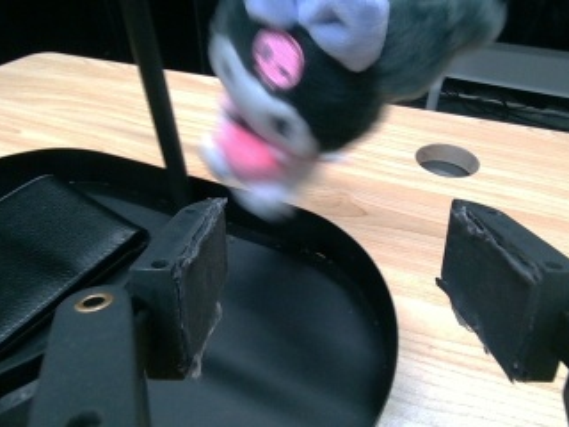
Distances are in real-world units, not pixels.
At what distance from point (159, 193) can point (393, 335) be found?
0.586 ft

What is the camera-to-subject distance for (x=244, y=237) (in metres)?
0.240

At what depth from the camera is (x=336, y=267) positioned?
214mm

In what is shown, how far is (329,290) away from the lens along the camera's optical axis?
0.206 m

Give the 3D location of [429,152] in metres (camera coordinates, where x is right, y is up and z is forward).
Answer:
(0.121, 0.051, 0.315)

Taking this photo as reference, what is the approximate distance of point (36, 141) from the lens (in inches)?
13.86

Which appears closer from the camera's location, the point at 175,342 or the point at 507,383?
the point at 175,342

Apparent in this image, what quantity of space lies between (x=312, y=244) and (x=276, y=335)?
57 millimetres

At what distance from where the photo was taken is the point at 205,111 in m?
0.386

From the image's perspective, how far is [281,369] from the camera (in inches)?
6.90

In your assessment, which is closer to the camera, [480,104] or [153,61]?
[153,61]

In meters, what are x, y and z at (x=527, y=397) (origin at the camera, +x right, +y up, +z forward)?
(0.106, -0.080, 0.162)

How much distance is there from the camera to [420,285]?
210 millimetres

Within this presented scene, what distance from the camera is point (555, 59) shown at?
1251 mm

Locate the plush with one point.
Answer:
[319,80]

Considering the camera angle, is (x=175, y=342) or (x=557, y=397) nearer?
(x=175, y=342)

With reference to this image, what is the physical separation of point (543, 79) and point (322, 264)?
1493 millimetres
